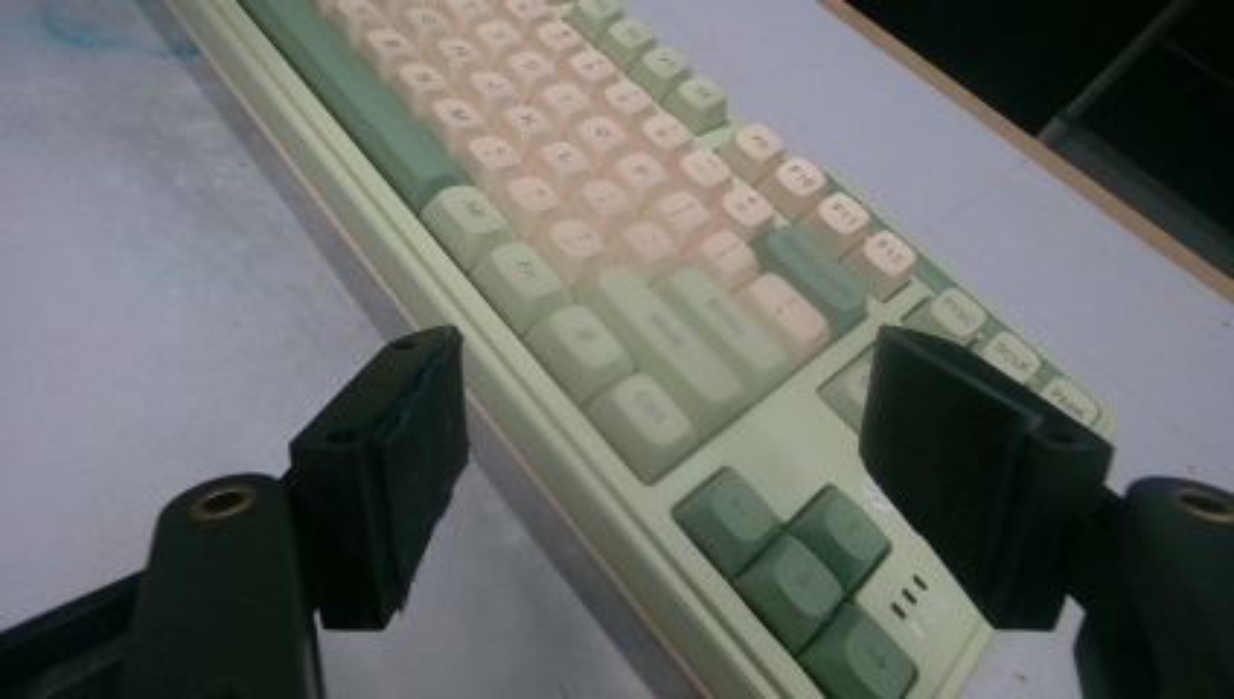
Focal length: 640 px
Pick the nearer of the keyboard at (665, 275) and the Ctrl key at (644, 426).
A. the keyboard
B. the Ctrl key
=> B.
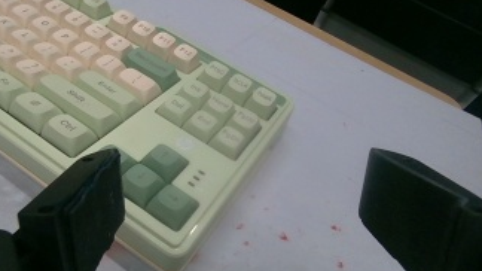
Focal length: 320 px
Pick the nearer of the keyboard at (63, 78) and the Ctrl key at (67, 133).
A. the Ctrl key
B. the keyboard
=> A.
